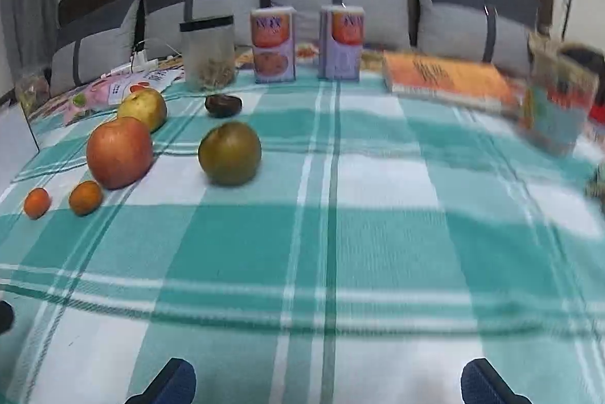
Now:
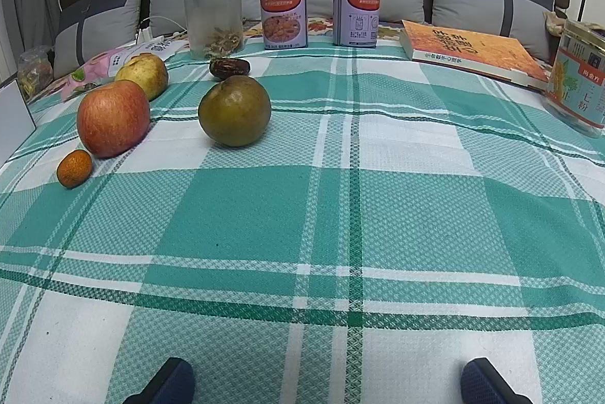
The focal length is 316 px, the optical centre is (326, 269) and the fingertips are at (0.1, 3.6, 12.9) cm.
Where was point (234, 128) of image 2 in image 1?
[229, 169]
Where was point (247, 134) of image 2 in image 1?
[240, 174]
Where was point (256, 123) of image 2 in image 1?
[248, 165]
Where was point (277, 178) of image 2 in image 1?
[266, 214]
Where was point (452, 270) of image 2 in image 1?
[412, 291]
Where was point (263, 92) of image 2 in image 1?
[254, 136]
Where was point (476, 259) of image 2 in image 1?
[434, 281]
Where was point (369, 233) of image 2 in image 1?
[343, 260]
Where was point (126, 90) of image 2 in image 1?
[132, 128]
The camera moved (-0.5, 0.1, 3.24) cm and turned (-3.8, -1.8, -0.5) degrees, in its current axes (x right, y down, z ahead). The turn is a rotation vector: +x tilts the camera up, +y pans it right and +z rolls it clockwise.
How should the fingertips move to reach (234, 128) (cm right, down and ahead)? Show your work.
Same point in image 1: (229, 169)
Lens distortion: too large to triangulate
Depth ≈ 17.7 cm
Right of the camera ≈ -5.7 cm
Down from the camera ≈ -8.8 cm
From the fingertips = (right, down, depth) - fingertips = (-5.7, -8.8, 17.7) - (0.1, 3.6, 12.9) = (-5.8, -12.4, 4.8) cm
Between the fingers? no
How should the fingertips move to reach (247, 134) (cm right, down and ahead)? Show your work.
Same point in image 1: (240, 174)
Lens distortion: too large to triangulate
Depth ≈ 18.4 cm
Right of the camera ≈ -5.0 cm
Down from the camera ≈ -8.6 cm
From the fingertips = (right, down, depth) - fingertips = (-5.0, -8.6, 18.4) - (0.1, 3.6, 12.9) = (-5.1, -12.2, 5.5) cm
Between the fingers? no
